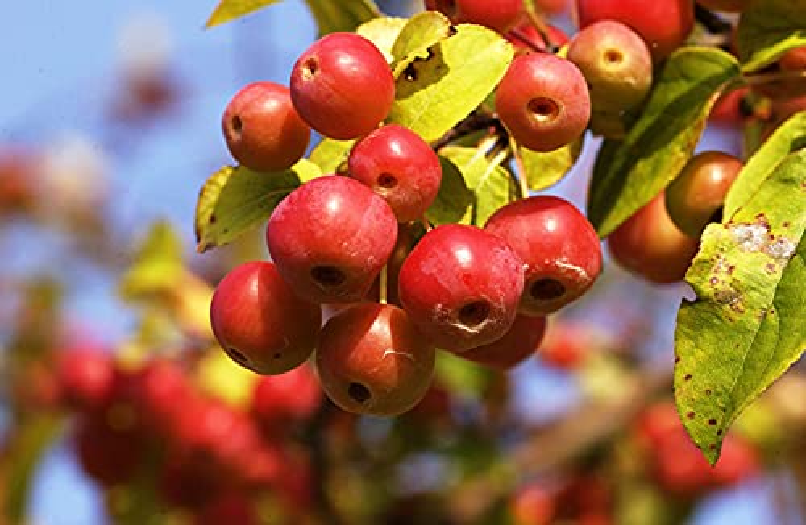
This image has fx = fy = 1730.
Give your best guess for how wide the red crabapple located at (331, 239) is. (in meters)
0.020 meters
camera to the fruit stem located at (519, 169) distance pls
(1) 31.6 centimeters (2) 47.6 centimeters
1
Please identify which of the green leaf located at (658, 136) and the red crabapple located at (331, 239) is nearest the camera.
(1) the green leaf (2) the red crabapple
2
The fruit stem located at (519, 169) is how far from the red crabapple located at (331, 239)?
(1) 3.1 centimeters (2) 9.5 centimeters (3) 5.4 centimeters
3
